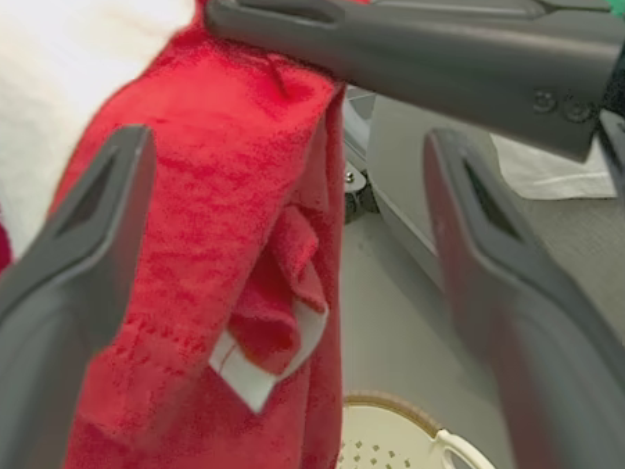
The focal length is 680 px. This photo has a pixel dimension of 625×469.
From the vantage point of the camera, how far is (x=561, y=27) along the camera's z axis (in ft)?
0.394

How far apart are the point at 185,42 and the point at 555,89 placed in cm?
7.2

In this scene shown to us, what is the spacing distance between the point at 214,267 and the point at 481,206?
0.048 meters

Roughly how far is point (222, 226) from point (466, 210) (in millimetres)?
44

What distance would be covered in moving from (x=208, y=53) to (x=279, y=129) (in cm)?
3.1

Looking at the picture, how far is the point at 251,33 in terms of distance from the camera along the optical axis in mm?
132

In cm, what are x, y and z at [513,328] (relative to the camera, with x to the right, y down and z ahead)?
(2.3, 1.0, 8.3)

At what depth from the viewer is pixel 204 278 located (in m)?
0.119

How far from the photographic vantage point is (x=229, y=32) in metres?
0.133

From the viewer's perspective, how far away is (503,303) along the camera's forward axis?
0.085 meters

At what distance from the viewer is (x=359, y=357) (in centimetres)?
75.2

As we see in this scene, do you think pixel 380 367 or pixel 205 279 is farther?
pixel 380 367

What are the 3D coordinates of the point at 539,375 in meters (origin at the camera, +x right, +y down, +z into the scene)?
(0.024, 0.015, 0.077)

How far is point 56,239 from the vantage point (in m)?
0.081

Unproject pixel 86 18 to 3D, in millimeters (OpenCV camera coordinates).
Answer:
(-44, -42, 126)

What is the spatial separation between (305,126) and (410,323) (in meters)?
0.697

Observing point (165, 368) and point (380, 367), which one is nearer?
point (165, 368)

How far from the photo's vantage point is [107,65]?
12.6 centimetres

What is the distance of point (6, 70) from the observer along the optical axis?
4.77 inches

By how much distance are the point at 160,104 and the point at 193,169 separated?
0.015 metres
